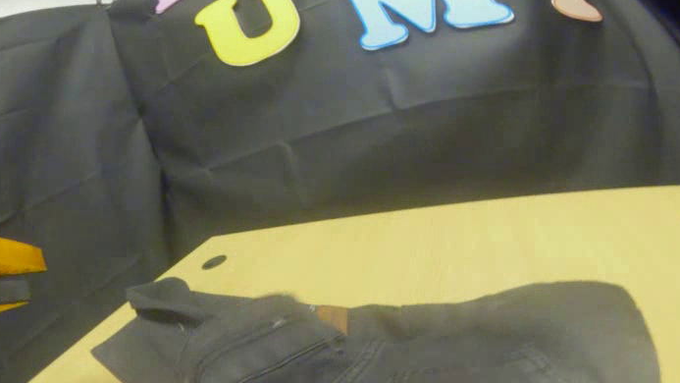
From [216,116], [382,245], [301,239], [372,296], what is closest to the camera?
[372,296]

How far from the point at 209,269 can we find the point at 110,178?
71.1cm

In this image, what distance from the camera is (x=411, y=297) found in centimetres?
32.1

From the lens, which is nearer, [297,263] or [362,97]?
[297,263]

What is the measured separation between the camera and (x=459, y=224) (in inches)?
18.93

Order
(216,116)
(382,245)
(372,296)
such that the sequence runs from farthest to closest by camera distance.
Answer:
(216,116)
(382,245)
(372,296)

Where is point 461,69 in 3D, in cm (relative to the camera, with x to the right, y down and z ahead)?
(25.4, -29.9, 57.7)

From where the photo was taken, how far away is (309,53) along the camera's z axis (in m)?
0.68

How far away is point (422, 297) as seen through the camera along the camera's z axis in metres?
0.32

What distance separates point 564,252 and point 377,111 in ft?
1.59

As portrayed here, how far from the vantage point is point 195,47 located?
783 millimetres

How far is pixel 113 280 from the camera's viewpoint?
35.07 inches

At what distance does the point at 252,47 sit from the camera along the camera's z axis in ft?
2.37

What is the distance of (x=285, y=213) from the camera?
2.757 feet

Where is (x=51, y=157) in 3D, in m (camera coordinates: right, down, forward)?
(-0.976, -0.215, 0.749)

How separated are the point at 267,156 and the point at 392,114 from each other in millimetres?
346

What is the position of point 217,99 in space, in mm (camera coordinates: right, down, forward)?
(-329, -309, 808)

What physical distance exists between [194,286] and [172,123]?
66.6 cm

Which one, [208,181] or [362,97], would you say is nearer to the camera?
[362,97]

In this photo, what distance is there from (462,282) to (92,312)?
3.991 ft

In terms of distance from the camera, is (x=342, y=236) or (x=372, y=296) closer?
(x=372, y=296)

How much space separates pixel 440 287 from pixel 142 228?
42.23 inches

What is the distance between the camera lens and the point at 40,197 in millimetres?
711
